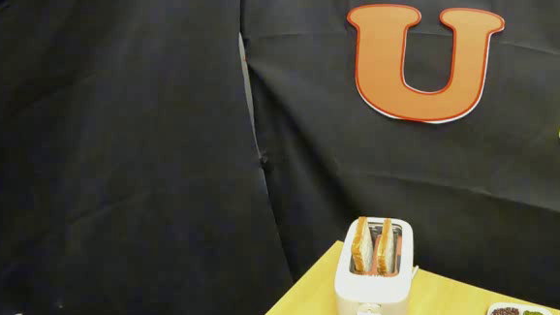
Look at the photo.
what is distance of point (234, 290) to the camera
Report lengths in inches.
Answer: 34.9 inches
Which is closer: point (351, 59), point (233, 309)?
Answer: point (351, 59)
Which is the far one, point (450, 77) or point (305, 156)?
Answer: point (305, 156)
